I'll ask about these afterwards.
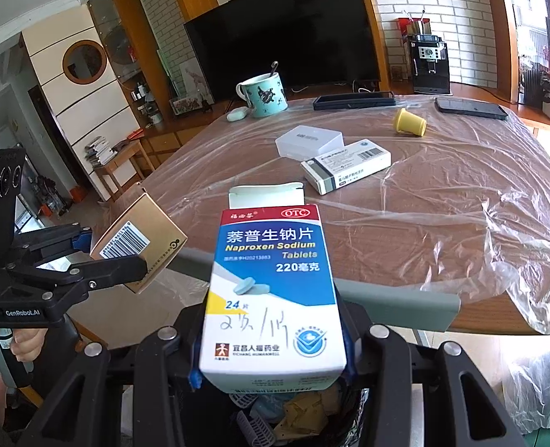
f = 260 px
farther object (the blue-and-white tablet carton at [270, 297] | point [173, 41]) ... Point [173, 41].
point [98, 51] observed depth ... 1826 mm.
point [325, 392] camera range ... 286 mm.
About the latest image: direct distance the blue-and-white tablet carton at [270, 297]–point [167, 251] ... 100 mm.
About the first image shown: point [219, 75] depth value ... 1573 mm.
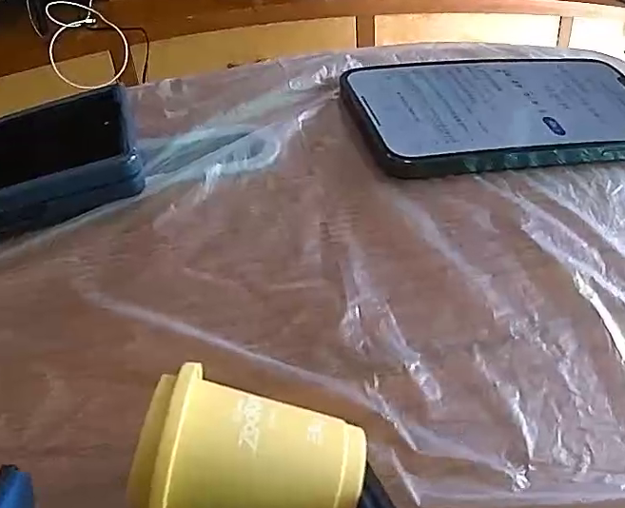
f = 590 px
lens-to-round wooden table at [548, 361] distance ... 146 mm.
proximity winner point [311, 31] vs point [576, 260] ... Point [576, 260].
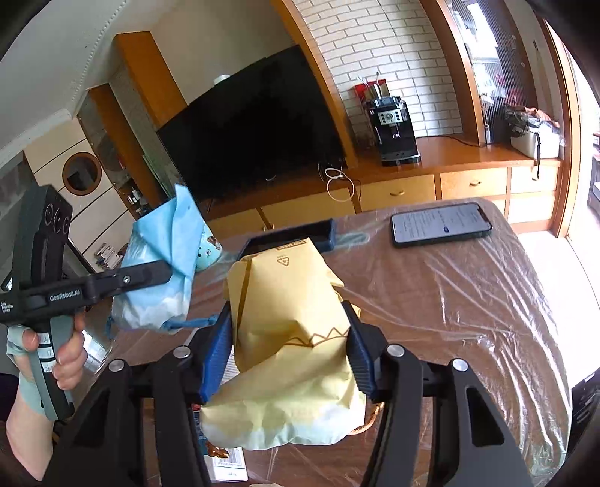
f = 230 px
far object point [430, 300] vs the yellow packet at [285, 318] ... Point [430, 300].
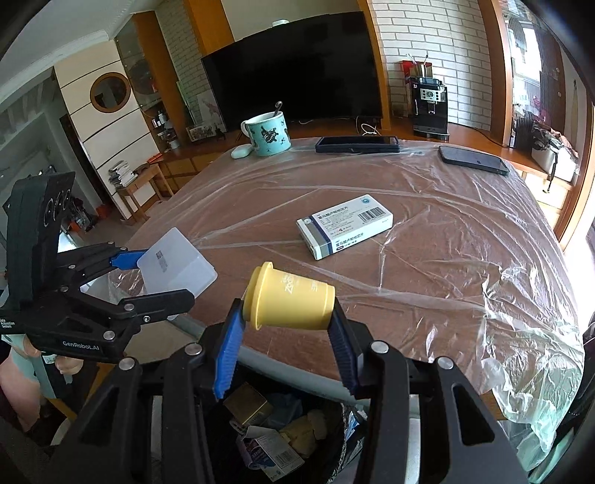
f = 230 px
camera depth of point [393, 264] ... 198 mm.
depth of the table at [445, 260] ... 183 mm.
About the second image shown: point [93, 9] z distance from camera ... 1032 mm.
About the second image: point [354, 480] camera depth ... 102 mm.
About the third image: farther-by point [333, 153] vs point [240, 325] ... 1132 mm.
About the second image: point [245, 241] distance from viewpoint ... 176 mm.
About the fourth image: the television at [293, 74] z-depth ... 1137 mm.
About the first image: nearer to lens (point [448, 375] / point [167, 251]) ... Point [448, 375].
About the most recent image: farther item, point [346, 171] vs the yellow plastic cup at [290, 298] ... Point [346, 171].
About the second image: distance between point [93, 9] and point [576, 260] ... 1107 mm.
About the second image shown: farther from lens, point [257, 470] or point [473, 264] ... Point [473, 264].
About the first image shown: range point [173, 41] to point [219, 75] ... 958 mm.
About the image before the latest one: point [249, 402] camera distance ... 77 mm.
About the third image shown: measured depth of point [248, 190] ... 1661 mm.
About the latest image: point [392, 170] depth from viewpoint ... 311 mm.
